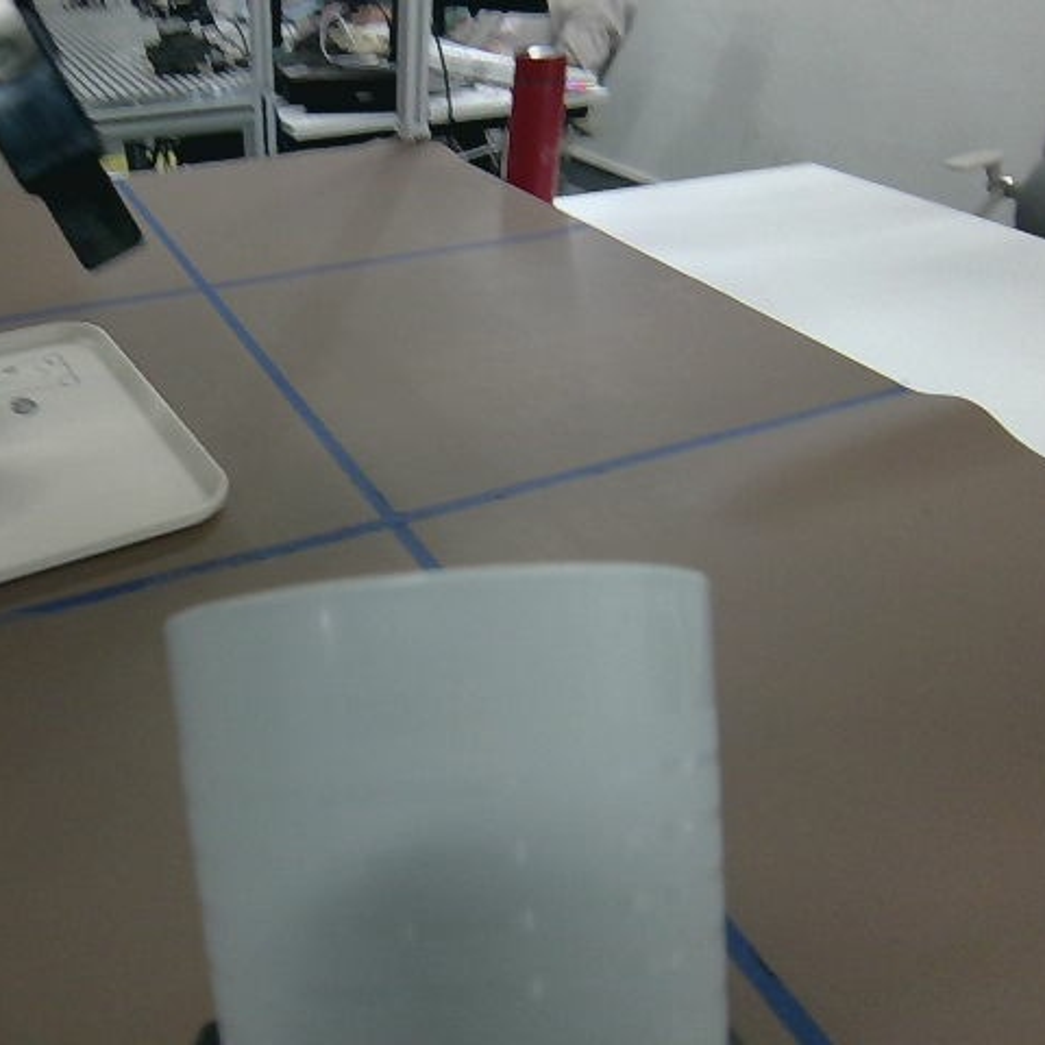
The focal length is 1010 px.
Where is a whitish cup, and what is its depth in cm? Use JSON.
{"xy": [451, 778], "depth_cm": 10.8}
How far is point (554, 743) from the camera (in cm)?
10.9
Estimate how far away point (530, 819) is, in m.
0.11
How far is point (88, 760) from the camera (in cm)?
42.8
